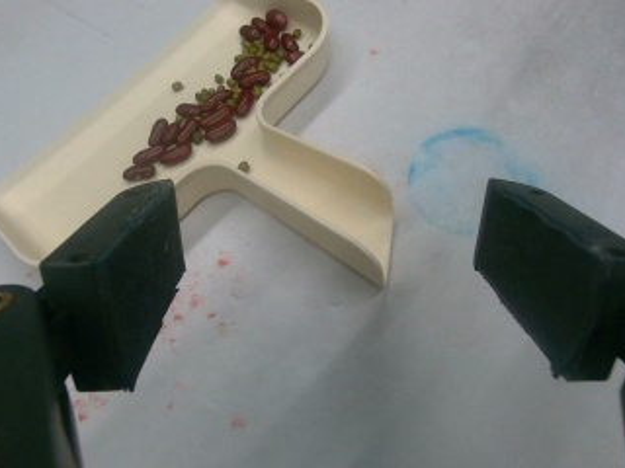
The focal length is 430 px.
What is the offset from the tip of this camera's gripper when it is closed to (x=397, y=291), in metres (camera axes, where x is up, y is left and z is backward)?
(-0.024, -0.025, -0.037)

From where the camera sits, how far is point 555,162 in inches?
6.19

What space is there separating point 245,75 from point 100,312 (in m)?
0.166

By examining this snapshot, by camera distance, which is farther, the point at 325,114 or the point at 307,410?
the point at 325,114

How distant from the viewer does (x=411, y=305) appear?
0.142 meters

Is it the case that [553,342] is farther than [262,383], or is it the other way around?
[262,383]

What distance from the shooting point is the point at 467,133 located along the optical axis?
172mm

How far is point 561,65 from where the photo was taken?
180mm

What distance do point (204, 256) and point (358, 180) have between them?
0.067 meters

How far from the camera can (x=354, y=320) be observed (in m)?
0.143

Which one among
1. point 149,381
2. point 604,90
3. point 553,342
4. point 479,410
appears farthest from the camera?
point 604,90

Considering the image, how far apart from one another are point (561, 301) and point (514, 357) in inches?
2.17

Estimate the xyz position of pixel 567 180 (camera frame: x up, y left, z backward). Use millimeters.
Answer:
(19, -92, -153)

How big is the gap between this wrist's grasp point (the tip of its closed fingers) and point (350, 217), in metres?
0.056

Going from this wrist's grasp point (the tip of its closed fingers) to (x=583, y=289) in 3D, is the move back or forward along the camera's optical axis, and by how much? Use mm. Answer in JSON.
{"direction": "back", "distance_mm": 33}

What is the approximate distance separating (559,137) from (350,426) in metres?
0.131

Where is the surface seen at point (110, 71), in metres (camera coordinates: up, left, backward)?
(0.096, 0.118, -0.246)

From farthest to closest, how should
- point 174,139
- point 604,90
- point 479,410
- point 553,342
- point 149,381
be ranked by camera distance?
point 174,139
point 604,90
point 149,381
point 479,410
point 553,342

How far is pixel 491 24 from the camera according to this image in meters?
0.201

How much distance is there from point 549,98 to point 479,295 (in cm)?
9.3

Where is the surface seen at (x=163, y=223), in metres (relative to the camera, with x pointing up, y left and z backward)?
(0.002, 0.034, -0.095)

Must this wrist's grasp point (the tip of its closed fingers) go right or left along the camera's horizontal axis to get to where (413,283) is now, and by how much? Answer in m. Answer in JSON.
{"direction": "right", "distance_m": 0.031}

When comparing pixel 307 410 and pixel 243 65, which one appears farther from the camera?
pixel 243 65

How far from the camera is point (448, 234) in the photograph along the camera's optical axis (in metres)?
0.151

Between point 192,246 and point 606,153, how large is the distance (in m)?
0.161

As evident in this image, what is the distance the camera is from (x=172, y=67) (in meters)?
0.233

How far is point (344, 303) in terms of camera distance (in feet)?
0.481
